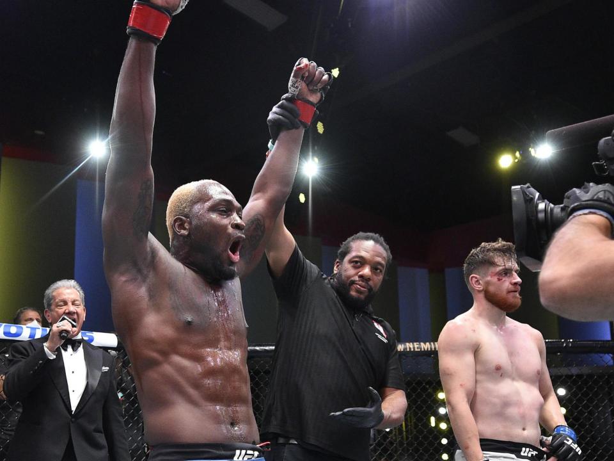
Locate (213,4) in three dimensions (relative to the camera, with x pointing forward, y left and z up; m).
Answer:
(5.55, 0.85, 2.04)

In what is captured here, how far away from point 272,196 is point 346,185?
7518 millimetres

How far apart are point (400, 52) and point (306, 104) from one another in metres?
4.61

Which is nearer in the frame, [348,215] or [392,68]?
[392,68]

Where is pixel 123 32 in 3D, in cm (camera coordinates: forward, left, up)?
(557, 167, 179)

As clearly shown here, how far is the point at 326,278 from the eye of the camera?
2578mm

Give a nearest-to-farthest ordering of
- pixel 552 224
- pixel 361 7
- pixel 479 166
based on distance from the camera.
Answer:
1. pixel 552 224
2. pixel 361 7
3. pixel 479 166

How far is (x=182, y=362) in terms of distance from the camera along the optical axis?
150 centimetres

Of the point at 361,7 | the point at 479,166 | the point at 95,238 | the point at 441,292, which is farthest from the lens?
the point at 441,292

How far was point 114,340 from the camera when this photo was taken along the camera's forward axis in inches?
109

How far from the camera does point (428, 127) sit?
832cm

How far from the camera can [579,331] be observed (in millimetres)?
8711

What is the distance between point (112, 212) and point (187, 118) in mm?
5637

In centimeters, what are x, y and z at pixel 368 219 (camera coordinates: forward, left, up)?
(1027, -102, 18)

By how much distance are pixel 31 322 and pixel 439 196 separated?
771 cm

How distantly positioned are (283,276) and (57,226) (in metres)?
4.42

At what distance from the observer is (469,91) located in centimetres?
720

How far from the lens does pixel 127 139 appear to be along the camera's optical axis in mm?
1495

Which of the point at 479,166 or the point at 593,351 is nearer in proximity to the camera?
the point at 593,351

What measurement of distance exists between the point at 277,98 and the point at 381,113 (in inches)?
68.1

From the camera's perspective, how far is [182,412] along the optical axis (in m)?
1.46

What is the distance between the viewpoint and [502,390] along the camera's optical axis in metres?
2.71

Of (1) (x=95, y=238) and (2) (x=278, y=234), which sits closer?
(2) (x=278, y=234)
